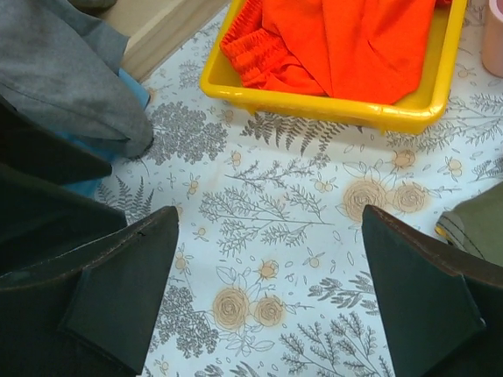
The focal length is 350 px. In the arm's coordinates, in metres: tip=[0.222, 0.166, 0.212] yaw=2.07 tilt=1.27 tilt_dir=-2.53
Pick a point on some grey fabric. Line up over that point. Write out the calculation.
Grey fabric: pixel (55, 54)
Where the gripper would land: (346, 263)
Offset right in the image ≈ -0.297 m
Offset up in the image ≈ 0.234 m
Image right, in the arm's axes = (cos(yaw), sin(yaw)) = (cos(2.07), sin(2.07)) = (-0.479, 0.878)
Image up, in the arm's axes = (-sin(yaw), cos(yaw)) = (-0.878, -0.479)
Move = offset right · image right + offset up · image up = -0.297 · (-0.479, 0.878) + 0.234 · (-0.878, -0.479) = (-0.063, -0.373) m
Goal = tip + move = (0.222, 0.166) + (-0.063, -0.373) = (0.159, -0.207) m
Length of the move = √((-0.063)² + (-0.373)²) = 0.378 m
Already lined up (within 0.02 m)? 0.378 ≥ 0.02, so no
